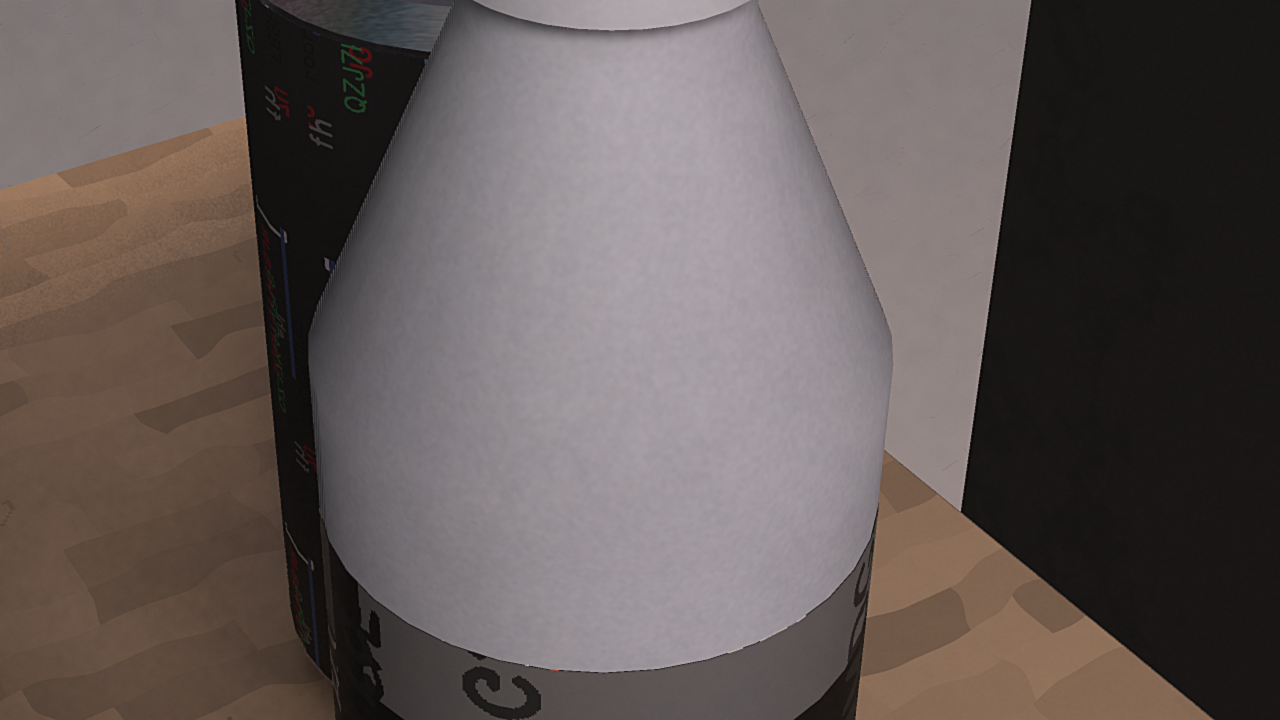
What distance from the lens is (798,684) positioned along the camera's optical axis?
21.7 centimetres

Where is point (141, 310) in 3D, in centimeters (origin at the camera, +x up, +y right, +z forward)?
(0.9, -9.4, 43.0)

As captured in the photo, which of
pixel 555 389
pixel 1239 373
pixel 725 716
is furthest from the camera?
pixel 1239 373

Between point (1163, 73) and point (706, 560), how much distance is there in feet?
1.429

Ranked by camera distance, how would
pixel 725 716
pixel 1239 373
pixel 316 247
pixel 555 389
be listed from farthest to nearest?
pixel 1239 373
pixel 316 247
pixel 725 716
pixel 555 389

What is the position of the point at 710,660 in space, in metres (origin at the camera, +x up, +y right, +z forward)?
(-0.027, 0.006, 0.207)

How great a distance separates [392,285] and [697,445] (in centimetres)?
3.0

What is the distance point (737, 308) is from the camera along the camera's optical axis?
194mm

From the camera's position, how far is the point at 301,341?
308 mm

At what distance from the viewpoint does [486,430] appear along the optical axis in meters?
0.195

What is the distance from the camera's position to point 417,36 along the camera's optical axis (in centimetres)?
27.1

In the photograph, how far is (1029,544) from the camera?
2.370 feet

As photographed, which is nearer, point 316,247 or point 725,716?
point 725,716

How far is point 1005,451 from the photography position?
28.23 inches

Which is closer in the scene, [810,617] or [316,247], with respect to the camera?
[810,617]

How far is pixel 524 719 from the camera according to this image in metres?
0.210

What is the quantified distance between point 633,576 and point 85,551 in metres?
0.198

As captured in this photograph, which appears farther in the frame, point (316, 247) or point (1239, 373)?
point (1239, 373)

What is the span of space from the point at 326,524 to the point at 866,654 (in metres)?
0.158

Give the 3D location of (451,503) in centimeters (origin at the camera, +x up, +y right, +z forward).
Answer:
(-1.2, -1.6, 19.8)

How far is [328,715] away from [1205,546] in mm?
370

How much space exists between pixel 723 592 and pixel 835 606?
0.018 m

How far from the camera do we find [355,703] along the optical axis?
0.741 feet
